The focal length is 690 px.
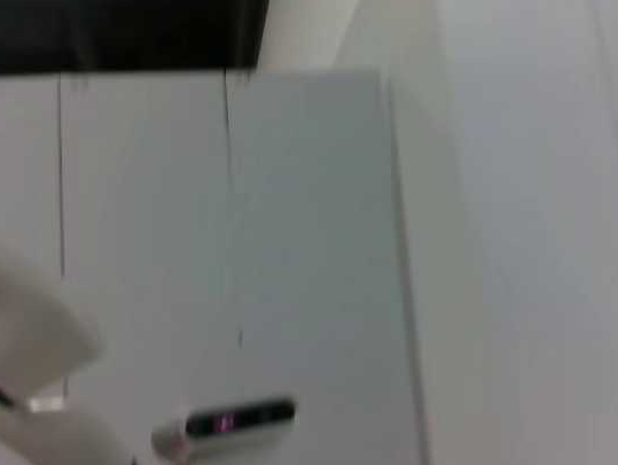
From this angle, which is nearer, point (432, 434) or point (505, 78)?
point (505, 78)

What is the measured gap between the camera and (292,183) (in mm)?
1270

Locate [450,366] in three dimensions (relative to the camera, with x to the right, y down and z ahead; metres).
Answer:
(0.228, 0.218, 1.116)

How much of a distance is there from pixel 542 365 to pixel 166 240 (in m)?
0.674

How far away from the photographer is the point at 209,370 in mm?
1202

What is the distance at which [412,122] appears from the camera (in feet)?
3.951

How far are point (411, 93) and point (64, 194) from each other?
0.622 meters

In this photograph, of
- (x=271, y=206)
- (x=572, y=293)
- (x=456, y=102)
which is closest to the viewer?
(x=572, y=293)

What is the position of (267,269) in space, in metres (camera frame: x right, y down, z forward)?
(-0.074, 0.066, 1.240)

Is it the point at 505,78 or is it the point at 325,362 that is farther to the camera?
the point at 325,362

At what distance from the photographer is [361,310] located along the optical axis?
4.096 feet

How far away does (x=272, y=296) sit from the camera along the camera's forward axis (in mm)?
1234

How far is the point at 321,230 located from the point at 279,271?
4.27 inches

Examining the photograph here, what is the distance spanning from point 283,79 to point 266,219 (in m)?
0.267

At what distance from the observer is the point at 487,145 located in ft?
3.109

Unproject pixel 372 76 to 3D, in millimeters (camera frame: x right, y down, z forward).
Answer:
(120, -296, 1328)

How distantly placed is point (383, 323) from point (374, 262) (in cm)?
11.2

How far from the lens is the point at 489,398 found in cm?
99.1

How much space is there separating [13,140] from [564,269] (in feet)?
3.044

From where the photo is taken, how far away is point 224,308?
122.1 centimetres

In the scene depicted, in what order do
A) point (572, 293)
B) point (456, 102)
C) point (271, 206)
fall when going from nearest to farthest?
point (572, 293)
point (456, 102)
point (271, 206)

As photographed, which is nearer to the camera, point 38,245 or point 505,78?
point 505,78

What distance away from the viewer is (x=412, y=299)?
1258 millimetres
